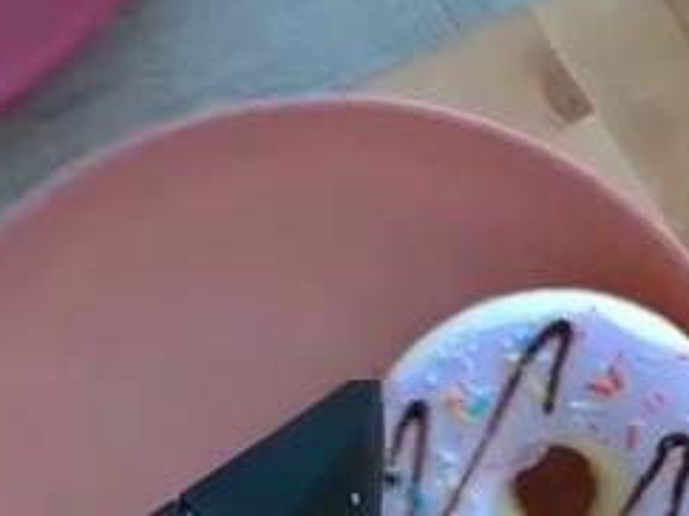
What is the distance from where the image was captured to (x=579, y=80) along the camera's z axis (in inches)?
8.71

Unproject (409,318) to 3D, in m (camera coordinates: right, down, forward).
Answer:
(0.015, 0.014, 0.208)

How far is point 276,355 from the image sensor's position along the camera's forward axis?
0.689 ft

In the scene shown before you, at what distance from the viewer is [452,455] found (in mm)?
177

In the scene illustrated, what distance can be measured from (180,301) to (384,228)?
4.7 centimetres

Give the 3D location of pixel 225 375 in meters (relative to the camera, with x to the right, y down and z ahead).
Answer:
(-0.025, 0.026, 0.210)

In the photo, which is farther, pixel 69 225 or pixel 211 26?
pixel 211 26

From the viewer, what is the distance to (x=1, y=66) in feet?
0.750

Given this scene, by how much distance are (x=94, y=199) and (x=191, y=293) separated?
27 millimetres

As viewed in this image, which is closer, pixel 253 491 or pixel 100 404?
pixel 253 491

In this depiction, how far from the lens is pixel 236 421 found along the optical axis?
0.691ft

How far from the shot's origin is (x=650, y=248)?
0.189 m

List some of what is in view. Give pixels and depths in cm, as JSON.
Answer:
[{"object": "light pink plate", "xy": [137, 421], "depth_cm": 20.9}]

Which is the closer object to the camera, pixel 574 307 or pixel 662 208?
pixel 574 307

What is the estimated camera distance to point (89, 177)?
0.199m

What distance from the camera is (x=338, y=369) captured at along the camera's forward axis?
209mm

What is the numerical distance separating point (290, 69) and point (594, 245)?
0.086 meters
